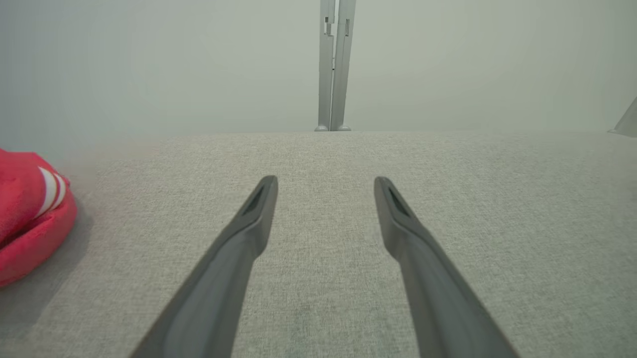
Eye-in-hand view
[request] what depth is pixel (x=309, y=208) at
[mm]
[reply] Around 229 mm.
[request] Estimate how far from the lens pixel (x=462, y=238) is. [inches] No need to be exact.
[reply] Somewhere near 8 in.
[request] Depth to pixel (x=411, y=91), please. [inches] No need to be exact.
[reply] Looks like 25 in.
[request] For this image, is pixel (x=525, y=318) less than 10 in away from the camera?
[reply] Yes.
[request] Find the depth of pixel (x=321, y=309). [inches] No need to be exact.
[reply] Somewhere near 6 in.
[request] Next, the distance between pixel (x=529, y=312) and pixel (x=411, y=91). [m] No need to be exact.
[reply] About 0.59 m.
